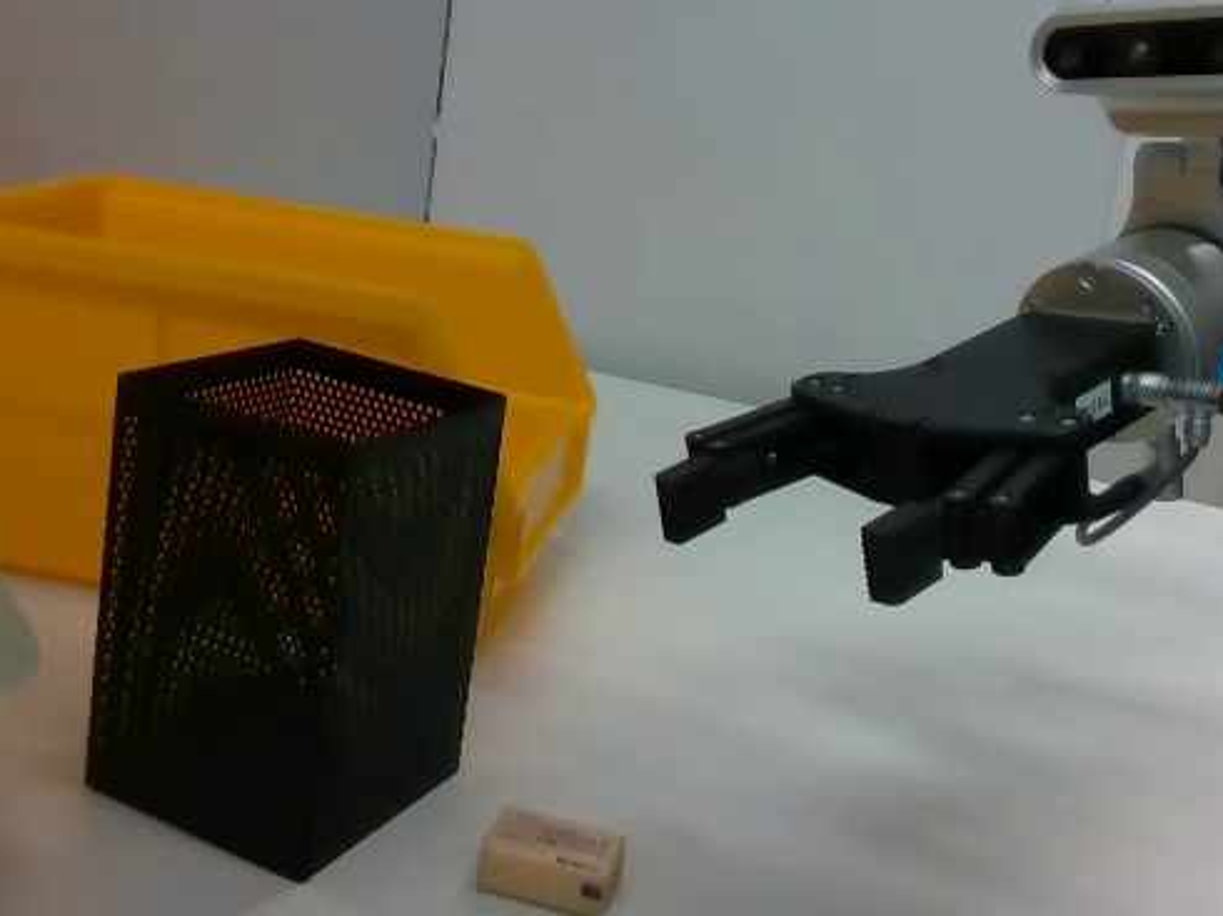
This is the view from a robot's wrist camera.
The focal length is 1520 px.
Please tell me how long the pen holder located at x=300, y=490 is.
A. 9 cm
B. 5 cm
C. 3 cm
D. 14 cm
D.
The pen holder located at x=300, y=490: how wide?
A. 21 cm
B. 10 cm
B.
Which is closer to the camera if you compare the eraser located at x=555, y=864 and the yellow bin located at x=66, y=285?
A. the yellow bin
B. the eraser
B.
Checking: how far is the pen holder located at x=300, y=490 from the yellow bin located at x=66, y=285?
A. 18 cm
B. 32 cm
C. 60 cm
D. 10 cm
A.
